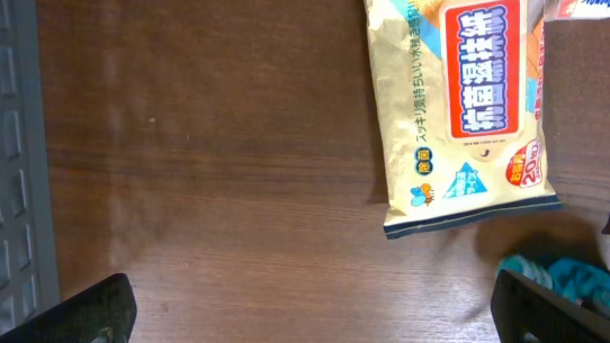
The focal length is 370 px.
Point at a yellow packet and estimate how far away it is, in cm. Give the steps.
Position in the image: (454, 8)
Endpoints: (377, 99), (542, 87)
Size in the image = √((542 - 377)² + (99 - 87)²) = 165 px
Real size ≈ 10.8 cm
Distance from the camera = focal length × real size / size in the image = 370 × 10.8 / 165 = 24.2 cm
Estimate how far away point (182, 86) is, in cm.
26.4
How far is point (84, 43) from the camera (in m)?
0.25
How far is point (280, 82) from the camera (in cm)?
26.8
